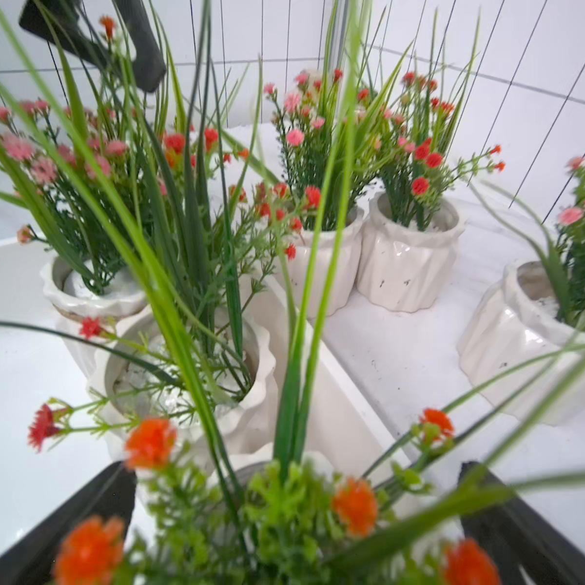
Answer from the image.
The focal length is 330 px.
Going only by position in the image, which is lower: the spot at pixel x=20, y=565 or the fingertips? The spot at pixel x=20, y=565
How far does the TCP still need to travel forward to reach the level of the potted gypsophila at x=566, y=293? 0.121 meters
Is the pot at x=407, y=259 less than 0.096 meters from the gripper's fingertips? Nope
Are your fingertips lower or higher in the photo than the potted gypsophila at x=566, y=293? Lower
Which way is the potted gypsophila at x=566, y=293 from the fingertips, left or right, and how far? 0.168 meters to the right
